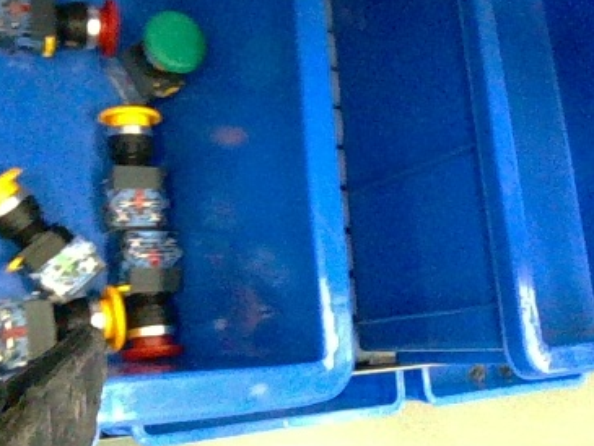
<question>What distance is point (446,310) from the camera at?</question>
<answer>41.6 cm</answer>
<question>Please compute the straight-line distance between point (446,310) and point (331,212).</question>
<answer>14.2 cm</answer>
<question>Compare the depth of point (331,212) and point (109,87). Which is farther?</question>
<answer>Point (109,87)</answer>
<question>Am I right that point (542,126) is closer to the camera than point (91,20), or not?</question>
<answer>No</answer>
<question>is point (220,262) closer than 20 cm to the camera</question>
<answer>No</answer>
